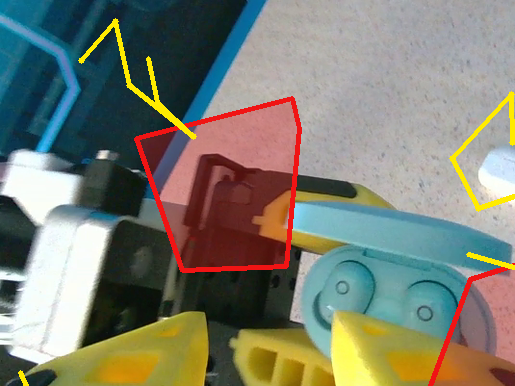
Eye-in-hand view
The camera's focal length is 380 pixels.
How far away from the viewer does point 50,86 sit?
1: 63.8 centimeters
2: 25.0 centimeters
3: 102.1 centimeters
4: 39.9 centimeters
1
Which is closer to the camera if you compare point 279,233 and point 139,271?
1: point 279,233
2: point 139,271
2
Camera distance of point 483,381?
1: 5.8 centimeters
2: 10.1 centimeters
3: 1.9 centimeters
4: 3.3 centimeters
1
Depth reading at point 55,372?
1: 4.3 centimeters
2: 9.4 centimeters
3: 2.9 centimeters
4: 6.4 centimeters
4
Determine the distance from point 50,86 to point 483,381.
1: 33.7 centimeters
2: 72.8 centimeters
2
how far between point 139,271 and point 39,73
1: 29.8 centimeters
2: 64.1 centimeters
2
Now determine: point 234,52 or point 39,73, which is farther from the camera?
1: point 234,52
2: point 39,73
1
